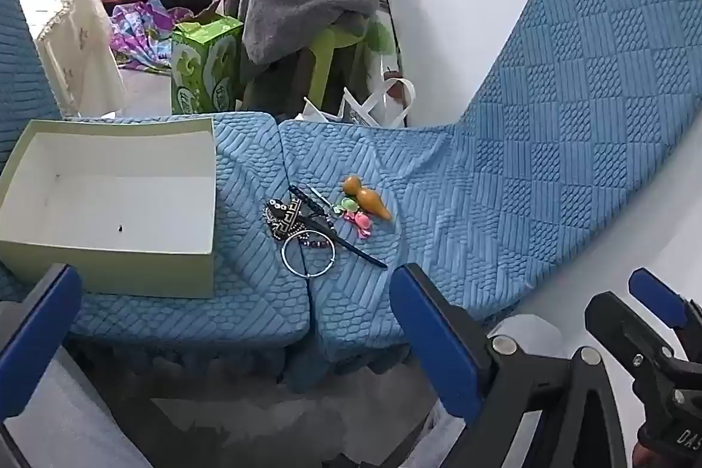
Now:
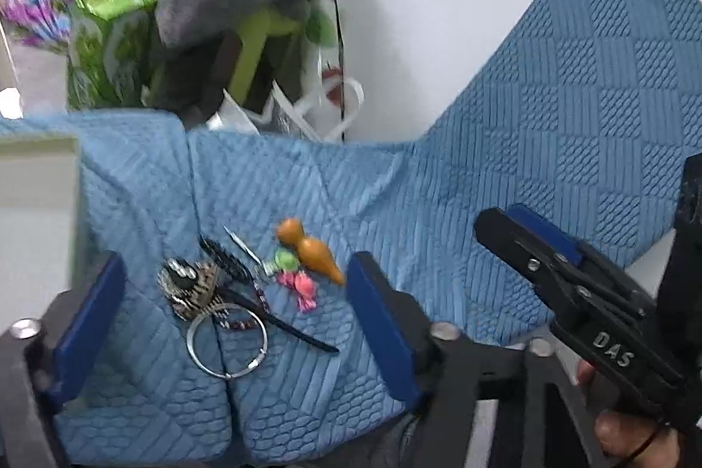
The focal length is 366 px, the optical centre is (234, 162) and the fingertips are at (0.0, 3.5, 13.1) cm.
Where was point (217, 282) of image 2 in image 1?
[302, 214]
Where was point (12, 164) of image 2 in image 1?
[169, 139]
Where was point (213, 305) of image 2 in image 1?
[299, 230]
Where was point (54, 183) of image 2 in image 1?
[196, 150]
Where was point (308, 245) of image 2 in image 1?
[365, 194]
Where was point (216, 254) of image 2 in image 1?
[301, 198]
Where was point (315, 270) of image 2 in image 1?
[371, 212]
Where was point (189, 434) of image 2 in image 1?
[280, 315]
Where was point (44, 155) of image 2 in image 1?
[188, 131]
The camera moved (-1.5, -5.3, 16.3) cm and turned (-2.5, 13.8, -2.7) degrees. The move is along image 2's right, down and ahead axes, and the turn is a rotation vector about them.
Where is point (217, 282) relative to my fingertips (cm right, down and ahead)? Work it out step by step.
Same point in image 1: (302, 214)
Lens distortion: small
With the camera's turn undone = (302, 214) rotated by (2.5, -13.8, 2.7) degrees = (211, 198)
Parallax in y = 198 - 282 = -84 px
Pixels from centre = 198 - 162 = 36 px
Depth = (focal length * move down - pixels from centre * move ahead) / parallax = (366 * (-5.3) - 36 * 16.3) / (-84) = (-1939.8 - 586.8) / (-84) = -2526.6 / (-84) = 30.1 cm
Right of the camera ~ -1.4 cm
Down from the camera ~ 10.3 cm
From the fingertips = (right, down, depth) - fingertips = (-1.4, 10.3, 30.1) - (0.0, 3.5, 13.1) = (-1.4, 6.8, 17.0) cm
Would the fingertips close on that exact spot? no
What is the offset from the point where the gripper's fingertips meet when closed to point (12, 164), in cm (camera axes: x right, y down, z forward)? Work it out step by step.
Same point in image 1: (169, 139)
Lens distortion: too large to triangulate
Depth ~ 22.9 cm
Right of the camera ~ -16.0 cm
Down from the camera ~ 0.2 cm
From the fingertips = (right, down, depth) - fingertips = (-16.0, 0.2, 22.9) - (0.0, 3.5, 13.1) = (-16.0, -3.3, 9.8) cm
Would the fingertips close on that exact spot? no
